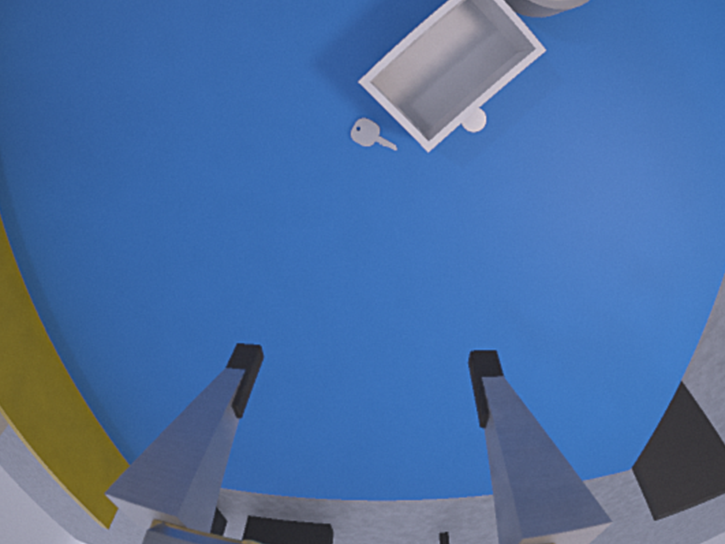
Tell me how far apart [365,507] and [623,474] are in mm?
1408

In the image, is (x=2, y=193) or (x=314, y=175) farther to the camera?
(x=2, y=193)

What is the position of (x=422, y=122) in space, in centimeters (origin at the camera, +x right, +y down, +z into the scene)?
(4.9, -12.6, 30.6)

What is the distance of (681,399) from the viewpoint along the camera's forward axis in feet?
3.615

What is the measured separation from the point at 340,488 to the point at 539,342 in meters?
0.407

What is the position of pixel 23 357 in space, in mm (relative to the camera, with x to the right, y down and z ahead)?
(-519, 130, 422)

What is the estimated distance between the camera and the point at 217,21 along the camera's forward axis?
10.86 inches

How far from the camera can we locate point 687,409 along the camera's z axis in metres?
1.054

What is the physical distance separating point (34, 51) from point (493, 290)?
1.947 ft

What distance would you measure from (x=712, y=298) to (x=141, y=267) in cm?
71.9

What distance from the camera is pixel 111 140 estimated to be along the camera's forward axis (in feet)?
1.089

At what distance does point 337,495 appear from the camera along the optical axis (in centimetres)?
58.8

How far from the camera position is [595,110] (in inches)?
11.19

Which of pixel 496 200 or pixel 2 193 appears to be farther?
pixel 2 193

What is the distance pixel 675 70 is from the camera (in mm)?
250

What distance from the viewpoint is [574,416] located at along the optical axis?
46.5 cm

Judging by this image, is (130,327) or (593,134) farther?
(130,327)
